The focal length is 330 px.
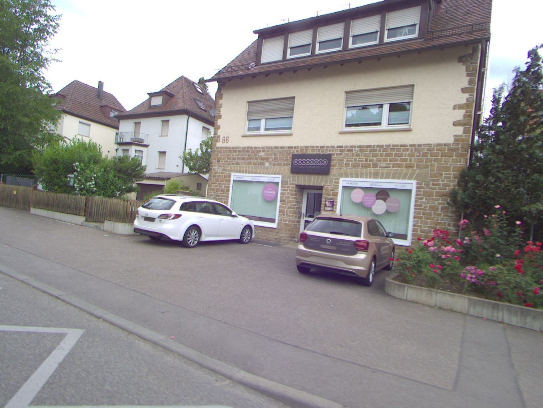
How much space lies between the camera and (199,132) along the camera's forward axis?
31.5m

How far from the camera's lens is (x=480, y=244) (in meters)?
7.77

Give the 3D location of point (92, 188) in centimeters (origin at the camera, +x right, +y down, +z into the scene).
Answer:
(-664, -56, 1222)

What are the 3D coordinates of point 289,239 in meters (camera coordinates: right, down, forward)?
(0.73, 1.36, 13.24)

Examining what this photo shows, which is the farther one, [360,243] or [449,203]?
[449,203]

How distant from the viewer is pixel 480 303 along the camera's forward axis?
5.80 m

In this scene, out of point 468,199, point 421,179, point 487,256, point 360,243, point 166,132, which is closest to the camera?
point 360,243

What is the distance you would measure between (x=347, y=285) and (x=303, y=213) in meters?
6.70

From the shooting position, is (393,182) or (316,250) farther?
(393,182)

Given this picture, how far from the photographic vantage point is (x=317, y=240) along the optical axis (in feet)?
23.9

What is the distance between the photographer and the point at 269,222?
1377 centimetres

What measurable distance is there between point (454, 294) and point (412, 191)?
5.82 meters

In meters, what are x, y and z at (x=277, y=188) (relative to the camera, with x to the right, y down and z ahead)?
(0.24, -0.63, 13.94)

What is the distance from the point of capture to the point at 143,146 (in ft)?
104

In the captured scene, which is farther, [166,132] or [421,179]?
[166,132]

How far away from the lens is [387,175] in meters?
11.5

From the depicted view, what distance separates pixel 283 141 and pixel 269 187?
6.15 feet

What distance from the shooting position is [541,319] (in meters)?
5.36

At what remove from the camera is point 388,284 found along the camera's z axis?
6.72 metres

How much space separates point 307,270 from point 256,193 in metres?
7.05

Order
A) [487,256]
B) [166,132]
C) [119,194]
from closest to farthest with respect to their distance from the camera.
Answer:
1. [487,256]
2. [119,194]
3. [166,132]

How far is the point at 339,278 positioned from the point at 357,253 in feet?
3.50

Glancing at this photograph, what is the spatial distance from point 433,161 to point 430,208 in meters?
1.43
